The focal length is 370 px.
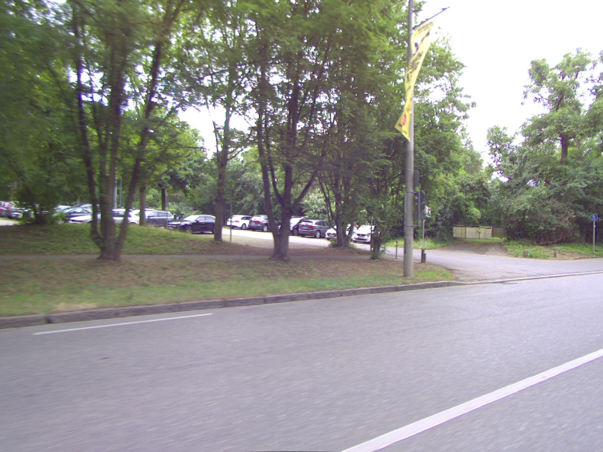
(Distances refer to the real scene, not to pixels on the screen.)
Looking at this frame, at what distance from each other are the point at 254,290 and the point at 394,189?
10.4m

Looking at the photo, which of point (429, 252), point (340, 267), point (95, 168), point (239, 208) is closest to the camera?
point (95, 168)

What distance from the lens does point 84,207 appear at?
10348mm

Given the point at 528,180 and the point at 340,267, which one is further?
the point at 528,180

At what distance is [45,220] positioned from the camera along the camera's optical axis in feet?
59.0

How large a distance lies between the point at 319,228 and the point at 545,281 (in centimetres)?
2239

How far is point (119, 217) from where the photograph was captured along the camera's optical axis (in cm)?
1039

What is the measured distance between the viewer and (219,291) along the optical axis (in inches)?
321

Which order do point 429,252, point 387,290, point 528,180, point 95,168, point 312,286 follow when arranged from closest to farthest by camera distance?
point 312,286 < point 387,290 < point 95,168 < point 429,252 < point 528,180

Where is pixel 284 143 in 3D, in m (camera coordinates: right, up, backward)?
(-0.50, 2.34, -10.98)

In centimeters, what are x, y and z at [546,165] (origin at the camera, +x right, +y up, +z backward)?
(1919, 460, -2961)

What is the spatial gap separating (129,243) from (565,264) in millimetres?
20575

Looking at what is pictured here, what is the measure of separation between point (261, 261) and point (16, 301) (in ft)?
22.7

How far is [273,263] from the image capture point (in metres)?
12.4

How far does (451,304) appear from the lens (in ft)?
26.0

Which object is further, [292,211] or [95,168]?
[292,211]

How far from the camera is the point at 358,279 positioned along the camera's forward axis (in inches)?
416

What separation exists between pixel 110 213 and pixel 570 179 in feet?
97.2

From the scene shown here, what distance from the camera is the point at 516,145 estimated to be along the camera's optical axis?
3099cm

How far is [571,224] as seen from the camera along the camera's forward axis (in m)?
27.2

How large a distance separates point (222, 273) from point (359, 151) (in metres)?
7.24

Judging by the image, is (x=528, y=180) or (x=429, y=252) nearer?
(x=429, y=252)

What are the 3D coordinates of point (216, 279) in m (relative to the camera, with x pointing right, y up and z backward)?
(-2.29, -1.37, -9.87)
